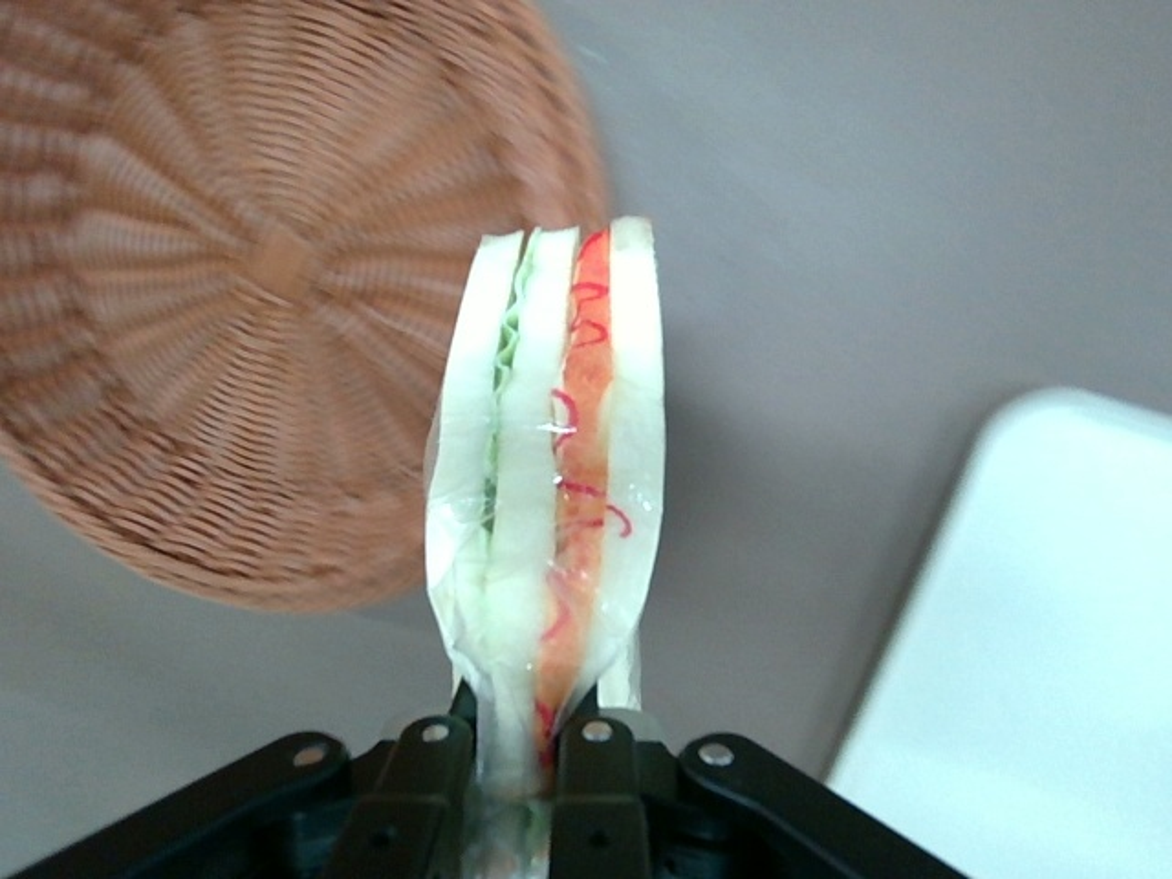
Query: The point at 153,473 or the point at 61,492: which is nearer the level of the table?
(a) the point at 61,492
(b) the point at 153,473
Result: b
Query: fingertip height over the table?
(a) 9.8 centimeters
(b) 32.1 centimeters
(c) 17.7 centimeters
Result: c
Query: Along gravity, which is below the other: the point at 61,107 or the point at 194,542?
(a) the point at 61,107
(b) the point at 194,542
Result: a
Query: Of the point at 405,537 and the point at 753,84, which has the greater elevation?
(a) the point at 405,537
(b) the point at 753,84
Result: a
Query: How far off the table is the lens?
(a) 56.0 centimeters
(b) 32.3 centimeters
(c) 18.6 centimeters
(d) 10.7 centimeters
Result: b
